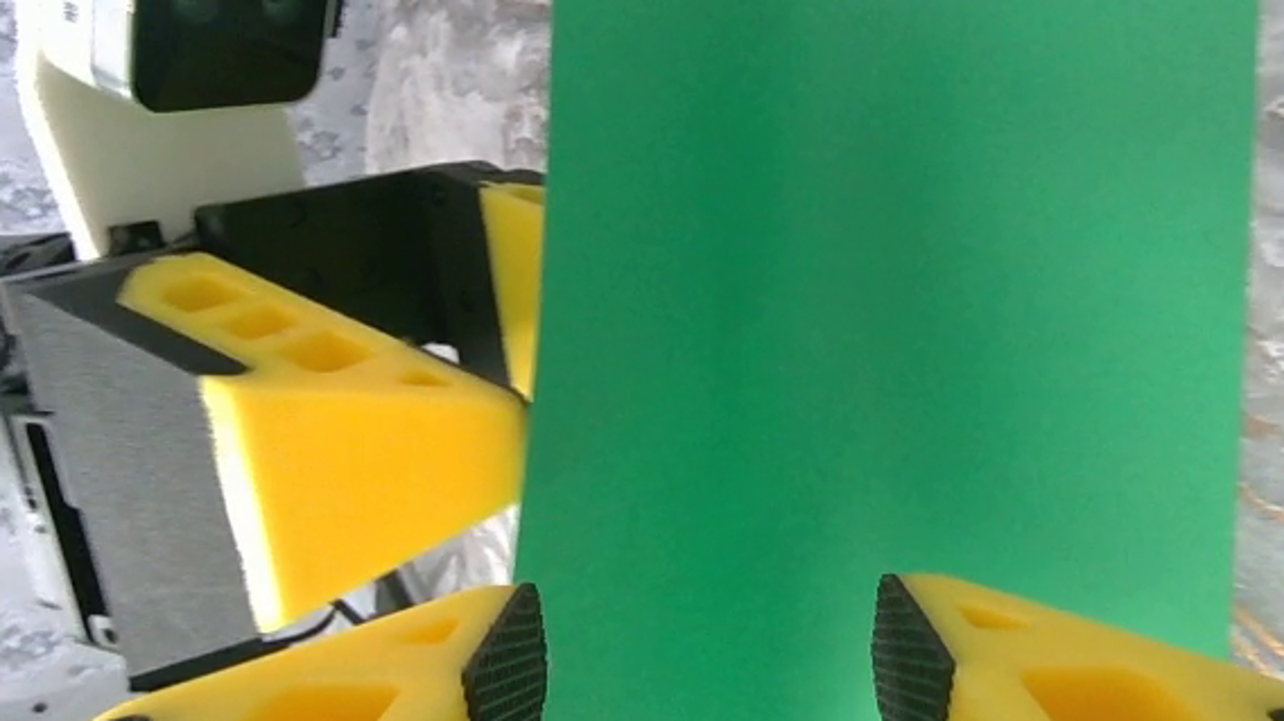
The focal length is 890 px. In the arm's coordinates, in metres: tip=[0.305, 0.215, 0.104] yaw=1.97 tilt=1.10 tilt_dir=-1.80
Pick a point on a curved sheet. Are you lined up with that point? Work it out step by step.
Curved sheet: pixel (900, 242)
Spot straight below the gripper: (1181, 529)
Offset right in the picture ≈ -0.052 m
Offset up in the picture ≈ 0.054 m
Picture right, in the arm's axes = (cos(yaw), sin(yaw)) = (cos(1.97), sin(1.97)) = (-0.389, 0.921)
Picture up, in the arm's axes = (-sin(yaw), cos(yaw)) = (-0.921, -0.389)
Move = offset right * picture right + offset up * picture up = -0.052 * (-0.389, 0.921) + 0.054 * (-0.921, -0.389) = (-0.030, -0.069) m
Goal = tip + move = (0.305, 0.215) + (-0.030, -0.069) = (0.275, 0.146) m
Length of the move = sqrt((-0.030)^2 + (-0.069)^2) = 0.075 m
Lined up (within 0.02 m)? 0.075 >= 0.02, so no
